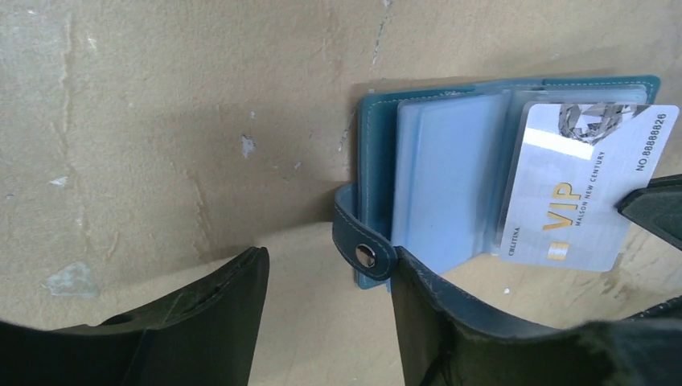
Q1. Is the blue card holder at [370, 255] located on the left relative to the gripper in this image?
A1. no

